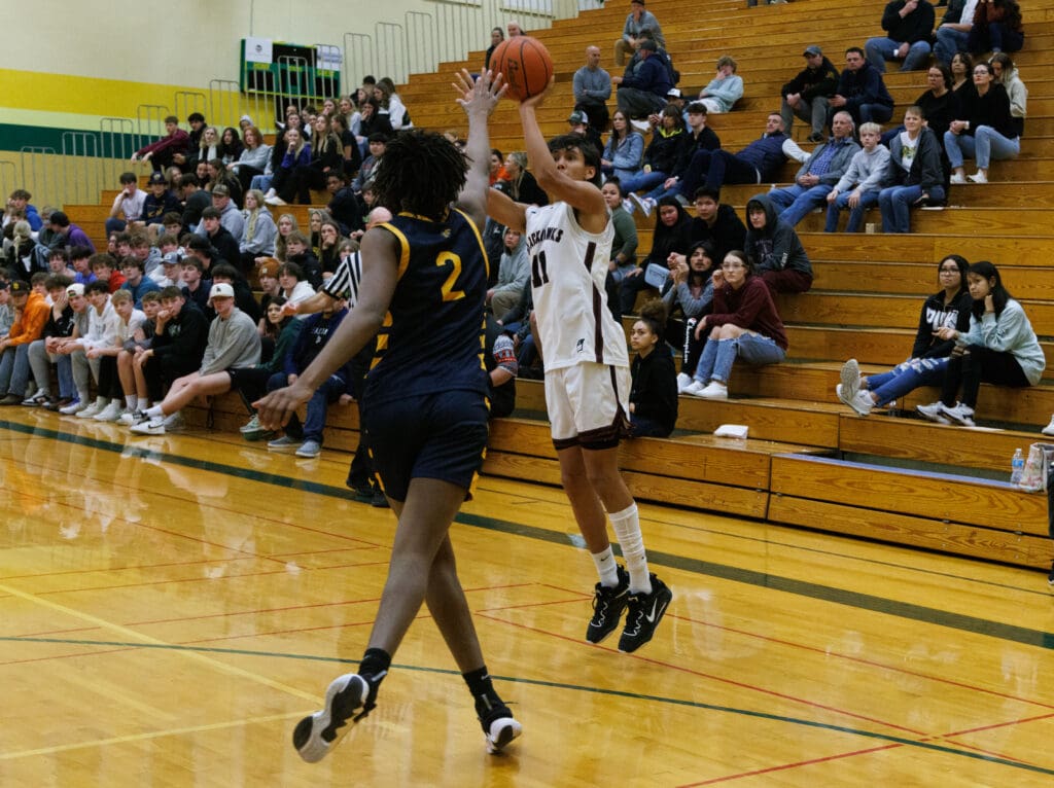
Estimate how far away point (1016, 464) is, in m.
6.848
